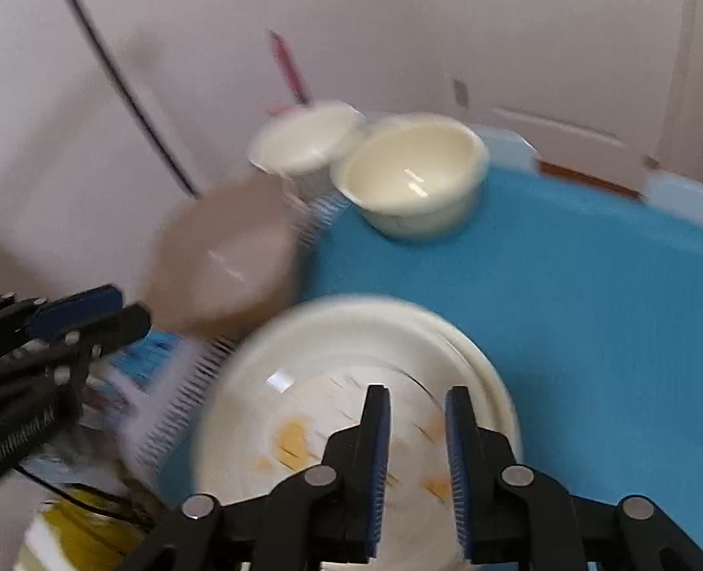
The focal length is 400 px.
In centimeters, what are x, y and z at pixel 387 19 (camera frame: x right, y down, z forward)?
(7.9, -81.5, 103.4)

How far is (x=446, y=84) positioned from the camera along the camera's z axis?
138.9cm

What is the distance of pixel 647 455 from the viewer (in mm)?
187

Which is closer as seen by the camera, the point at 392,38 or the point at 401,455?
the point at 401,455

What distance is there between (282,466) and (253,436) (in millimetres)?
31

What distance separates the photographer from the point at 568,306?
26.6 cm

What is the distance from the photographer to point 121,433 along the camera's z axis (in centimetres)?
33.0

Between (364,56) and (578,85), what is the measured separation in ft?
2.379

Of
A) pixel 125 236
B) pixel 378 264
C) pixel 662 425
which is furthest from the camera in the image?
pixel 125 236

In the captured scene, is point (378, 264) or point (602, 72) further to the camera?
point (602, 72)

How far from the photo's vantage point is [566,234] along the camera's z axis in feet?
0.981

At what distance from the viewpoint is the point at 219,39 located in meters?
0.701

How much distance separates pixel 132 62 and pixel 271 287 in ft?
2.013

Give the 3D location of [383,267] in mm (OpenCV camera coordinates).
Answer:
(27, -15, 344)

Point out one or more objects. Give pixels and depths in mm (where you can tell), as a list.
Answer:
- plates (345, 418)
- taupe bowl (224, 263): 414 mm

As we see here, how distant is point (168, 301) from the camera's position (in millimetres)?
345

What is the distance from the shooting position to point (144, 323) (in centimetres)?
21.0

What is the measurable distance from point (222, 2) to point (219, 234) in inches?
24.11
